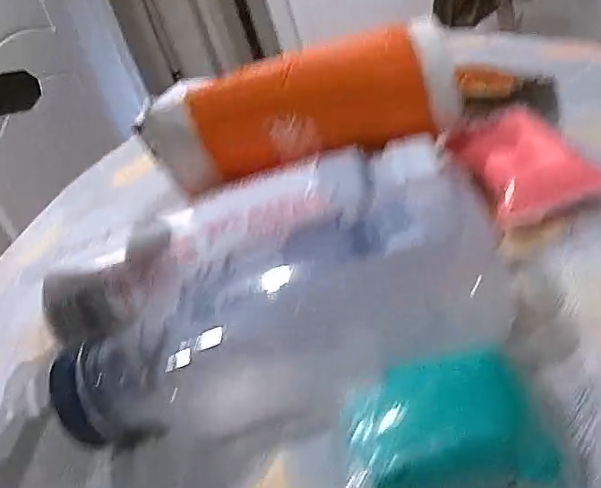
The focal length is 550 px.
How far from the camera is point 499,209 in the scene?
20.8 cm

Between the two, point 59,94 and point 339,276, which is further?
point 59,94

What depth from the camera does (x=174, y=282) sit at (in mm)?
204

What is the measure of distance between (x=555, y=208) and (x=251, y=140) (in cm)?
12.5

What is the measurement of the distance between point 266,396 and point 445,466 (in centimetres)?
6.6

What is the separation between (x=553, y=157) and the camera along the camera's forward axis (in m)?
0.21

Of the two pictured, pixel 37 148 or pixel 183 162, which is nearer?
pixel 183 162

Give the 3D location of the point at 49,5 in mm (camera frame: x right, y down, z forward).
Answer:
(-961, -916, 1767)

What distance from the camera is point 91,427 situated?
182 mm

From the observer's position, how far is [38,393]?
0.25 m

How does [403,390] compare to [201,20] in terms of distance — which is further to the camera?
[201,20]

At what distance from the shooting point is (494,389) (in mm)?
129

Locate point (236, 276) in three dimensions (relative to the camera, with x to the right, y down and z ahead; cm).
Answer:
(-2.0, 0.9, 17.0)

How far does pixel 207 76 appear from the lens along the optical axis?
329.2 centimetres

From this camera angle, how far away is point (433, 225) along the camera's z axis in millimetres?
155

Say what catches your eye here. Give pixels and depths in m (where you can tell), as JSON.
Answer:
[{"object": "clear bottle", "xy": [288, 328]}, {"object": "pink pouch", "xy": [530, 168], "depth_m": 0.206}, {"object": "teal pouch", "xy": [450, 427], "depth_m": 0.123}, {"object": "orange packet", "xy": [315, 105], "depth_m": 0.208}]

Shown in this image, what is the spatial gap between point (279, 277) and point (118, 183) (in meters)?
0.30

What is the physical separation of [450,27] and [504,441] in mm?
1425
